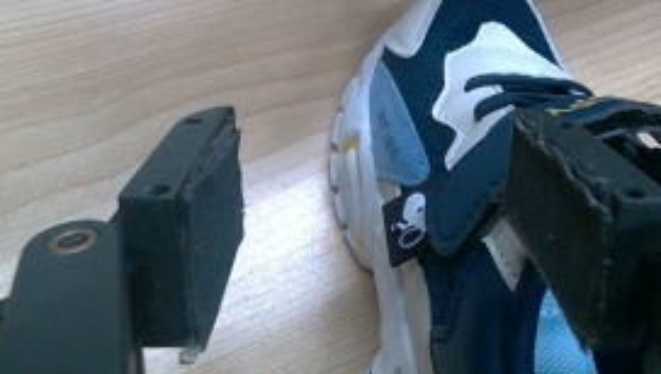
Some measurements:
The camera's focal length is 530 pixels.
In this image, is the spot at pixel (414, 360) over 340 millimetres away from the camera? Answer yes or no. no
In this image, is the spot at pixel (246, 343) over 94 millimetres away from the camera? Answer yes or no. yes
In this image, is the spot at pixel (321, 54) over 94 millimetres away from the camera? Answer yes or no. yes
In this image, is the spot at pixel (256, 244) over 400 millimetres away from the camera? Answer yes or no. no
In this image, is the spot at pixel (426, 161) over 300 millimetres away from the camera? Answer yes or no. no
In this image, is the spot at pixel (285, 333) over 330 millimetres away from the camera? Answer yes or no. no
